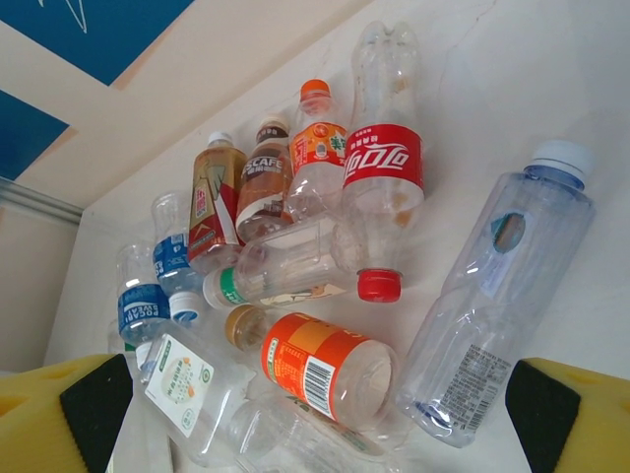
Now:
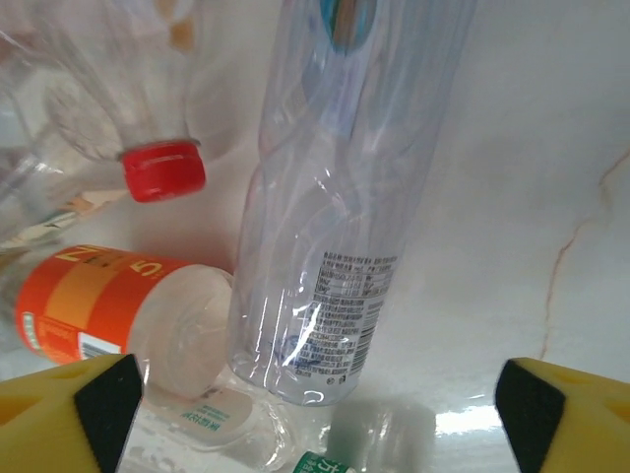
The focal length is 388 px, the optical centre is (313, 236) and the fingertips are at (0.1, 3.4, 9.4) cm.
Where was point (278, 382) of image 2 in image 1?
[423, 415]
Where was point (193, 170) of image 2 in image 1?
[396, 289]
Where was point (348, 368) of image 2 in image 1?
[468, 421]
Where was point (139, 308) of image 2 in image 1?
[349, 352]
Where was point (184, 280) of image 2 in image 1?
[372, 347]
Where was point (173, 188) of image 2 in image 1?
[384, 295]
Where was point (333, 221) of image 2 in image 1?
[479, 330]
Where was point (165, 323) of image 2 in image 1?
[357, 369]
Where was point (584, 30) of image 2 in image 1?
out of view
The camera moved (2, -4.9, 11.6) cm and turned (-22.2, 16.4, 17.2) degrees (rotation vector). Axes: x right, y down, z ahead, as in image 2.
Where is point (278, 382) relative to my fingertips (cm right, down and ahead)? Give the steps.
Same point in image 1: (423, 415)
Lens distortion: small
Corrected for the turn = (423, 415) rotated by (22.2, -16.4, -17.2) degrees = (326, 231)
Parallax in y = 231 - 382 = -151 px
Pixels from centre = 231 - 236 = -5 px
Depth = (focal length · move down - pixels from centre · move ahead) / parallax = (388 · (-4.9) - (-5) · 11.6) / (-151) = (-1901.2 - (-58)) / (-151) = -1843.2 / (-151) = 12.2 cm
Right of the camera = (x - centre x) · depth / focal length = (278 - 313) · 12.2 / 388 = -1.1 cm
Down from the camera = (y - centre y) · depth / focal length = (382 - 236) · 12.2 / 388 = 4.6 cm
From the fingertips = (right, down, depth) - fingertips = (-1.1, 4.6, 12.2) - (0.1, 3.4, 9.4) = (-1.2, 1.2, 2.8) cm
Between the fingers? no
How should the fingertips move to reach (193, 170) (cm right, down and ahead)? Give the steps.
Same point in image 1: (396, 289)
Lens distortion: small
Corrected for the turn = (396, 289) rotated by (22.2, -16.4, -17.2) degrees = (274, 127)
Parallax in x = 274 - 193 = 81 px
Pixels from centre = 274 - 313 = -39 px
Depth = (focal length · move right - pixels from centre · move ahead) / parallax = (388 · 2 - (-39) · 11.6) / 81 = (776 - (-452.4)) / 81 = 1228.4 / 81 = 15.2 cm
Right of the camera = (x - centre x) · depth / focal length = (193 - 313) · 15.2 / 388 = -4.7 cm
Down from the camera = (y - centre y) · depth / focal length = (170 - 236) · 15.2 / 388 = -2.6 cm
From the fingertips = (right, down, depth) - fingertips = (-4.7, -2.6, 15.2) - (0.1, 3.4, 9.4) = (-4.8, -6.0, 5.8) cm
Between the fingers? no
